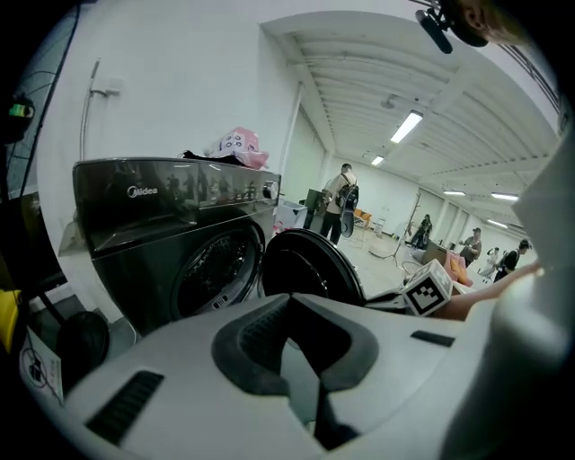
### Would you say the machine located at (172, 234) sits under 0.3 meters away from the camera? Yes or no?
yes

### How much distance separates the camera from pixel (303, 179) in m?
The camera is 3.42 meters from pixel (303, 179).

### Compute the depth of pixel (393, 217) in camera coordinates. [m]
I'd estimate 4.34 meters.

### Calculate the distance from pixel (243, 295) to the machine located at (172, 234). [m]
Close to 0.46 meters.

